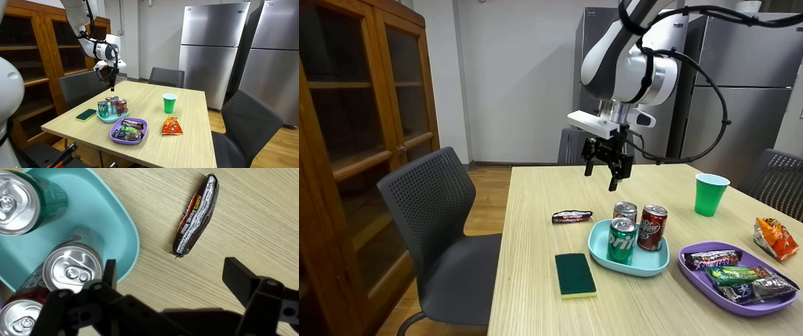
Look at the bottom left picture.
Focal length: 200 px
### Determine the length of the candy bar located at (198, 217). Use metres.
Around 0.114 metres long.

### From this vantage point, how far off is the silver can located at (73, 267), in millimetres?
Maybe 185 millimetres.

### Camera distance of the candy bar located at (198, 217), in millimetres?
Somewhere near 273 millimetres.

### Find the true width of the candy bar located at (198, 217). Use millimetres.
Around 37 millimetres, I'd say.

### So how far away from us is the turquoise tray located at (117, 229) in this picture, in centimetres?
About 29.0 centimetres from the camera.

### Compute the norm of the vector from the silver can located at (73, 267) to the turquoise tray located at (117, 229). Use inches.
About 4.7 inches, straight-line.

